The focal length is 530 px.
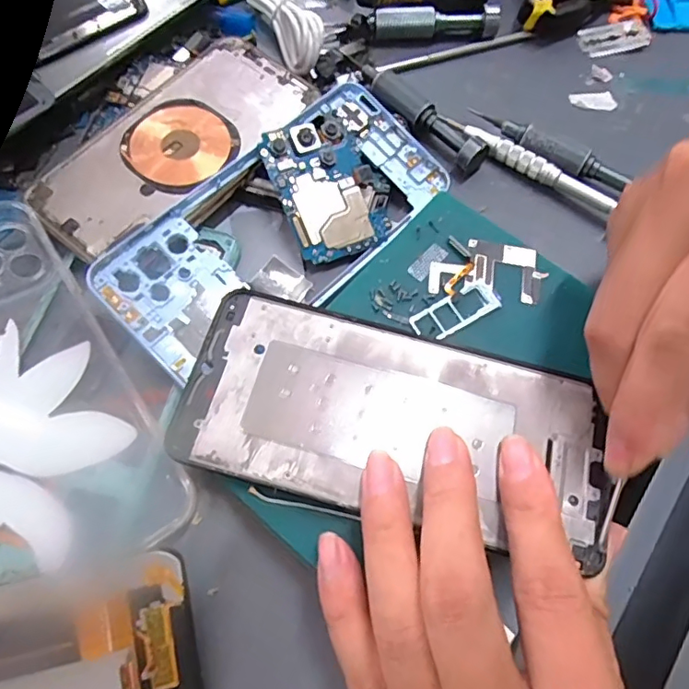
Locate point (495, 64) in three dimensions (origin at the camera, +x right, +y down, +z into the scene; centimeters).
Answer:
(8.9, -16.5, 31.3)

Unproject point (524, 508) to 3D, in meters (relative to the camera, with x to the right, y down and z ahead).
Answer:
(0.061, 0.056, 0.180)

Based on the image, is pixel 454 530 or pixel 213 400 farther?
pixel 213 400

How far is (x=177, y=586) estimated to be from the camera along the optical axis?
0.18m

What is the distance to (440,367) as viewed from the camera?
0.697 feet

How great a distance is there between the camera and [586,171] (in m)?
0.27

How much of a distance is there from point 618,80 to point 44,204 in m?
0.32

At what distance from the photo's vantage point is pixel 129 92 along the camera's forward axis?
0.28 meters

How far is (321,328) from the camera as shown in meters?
0.22

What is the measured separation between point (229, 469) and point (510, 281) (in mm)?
144

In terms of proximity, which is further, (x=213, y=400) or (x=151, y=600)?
(x=213, y=400)

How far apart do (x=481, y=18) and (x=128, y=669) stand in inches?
14.17

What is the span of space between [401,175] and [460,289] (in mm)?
73

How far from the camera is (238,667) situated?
187 millimetres

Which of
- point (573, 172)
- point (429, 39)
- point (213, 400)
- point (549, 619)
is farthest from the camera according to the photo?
point (429, 39)

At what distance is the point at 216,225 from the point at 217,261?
31mm

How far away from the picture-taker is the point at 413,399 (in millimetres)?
206

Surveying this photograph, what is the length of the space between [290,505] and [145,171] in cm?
16.8

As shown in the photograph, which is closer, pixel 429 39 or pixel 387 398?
pixel 387 398

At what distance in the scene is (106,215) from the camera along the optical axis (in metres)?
0.24

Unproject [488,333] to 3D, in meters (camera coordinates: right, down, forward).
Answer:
(0.061, -0.004, 0.225)

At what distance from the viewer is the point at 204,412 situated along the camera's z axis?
0.20 metres

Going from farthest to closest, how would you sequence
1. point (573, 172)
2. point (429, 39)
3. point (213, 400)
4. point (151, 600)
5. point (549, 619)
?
point (429, 39) → point (573, 172) → point (213, 400) → point (151, 600) → point (549, 619)
